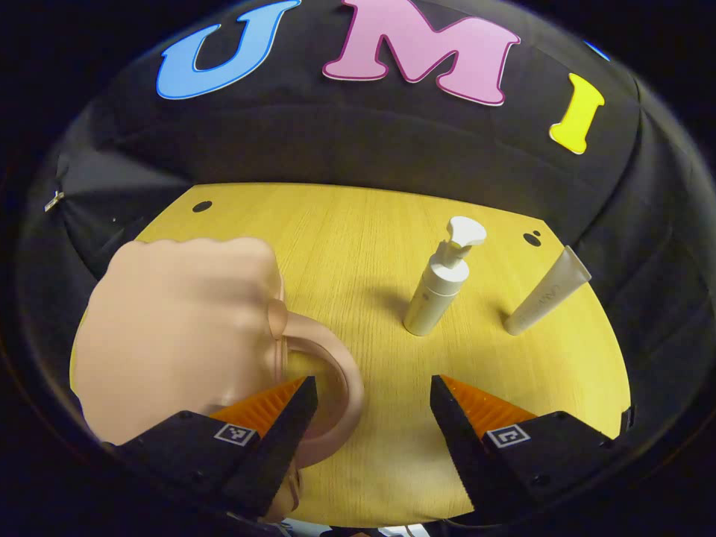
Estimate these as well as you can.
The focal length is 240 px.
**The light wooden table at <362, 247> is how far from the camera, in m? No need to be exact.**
0.43 metres

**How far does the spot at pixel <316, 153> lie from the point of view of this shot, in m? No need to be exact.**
0.47 metres

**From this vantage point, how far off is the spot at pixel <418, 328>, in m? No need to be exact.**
0.30 metres

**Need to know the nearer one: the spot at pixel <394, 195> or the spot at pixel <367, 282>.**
the spot at pixel <367, 282>

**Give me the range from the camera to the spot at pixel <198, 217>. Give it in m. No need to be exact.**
0.46 metres

